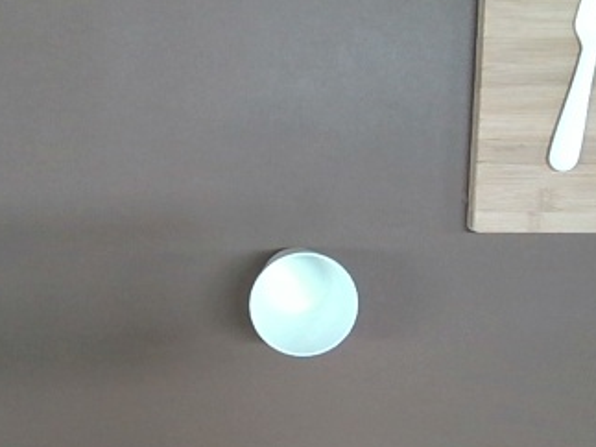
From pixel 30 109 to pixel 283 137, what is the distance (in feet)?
0.658

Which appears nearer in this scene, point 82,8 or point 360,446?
point 82,8

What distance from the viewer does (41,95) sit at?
553 mm

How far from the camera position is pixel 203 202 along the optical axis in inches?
22.64

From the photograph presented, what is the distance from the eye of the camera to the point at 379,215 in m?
0.588

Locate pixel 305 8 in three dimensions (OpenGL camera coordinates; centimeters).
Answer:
(0.5, 16.4, -56.1)

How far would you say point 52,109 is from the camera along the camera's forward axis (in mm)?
555

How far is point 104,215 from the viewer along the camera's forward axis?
0.569 metres

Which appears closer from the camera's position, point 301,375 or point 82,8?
point 82,8

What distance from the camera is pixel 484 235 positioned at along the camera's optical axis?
596 millimetres

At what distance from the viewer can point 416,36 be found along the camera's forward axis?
57.1 centimetres

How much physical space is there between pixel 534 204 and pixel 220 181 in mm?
248

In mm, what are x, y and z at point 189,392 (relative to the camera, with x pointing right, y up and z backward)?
(-93, -144, -594)

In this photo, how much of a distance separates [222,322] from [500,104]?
279mm

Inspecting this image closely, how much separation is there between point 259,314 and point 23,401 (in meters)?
0.233

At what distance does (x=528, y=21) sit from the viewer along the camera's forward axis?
561 millimetres

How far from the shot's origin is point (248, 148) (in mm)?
572

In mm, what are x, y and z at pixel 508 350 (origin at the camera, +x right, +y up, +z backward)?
(176, -107, -611)

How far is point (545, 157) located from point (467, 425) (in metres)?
0.234

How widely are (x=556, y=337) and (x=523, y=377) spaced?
44mm
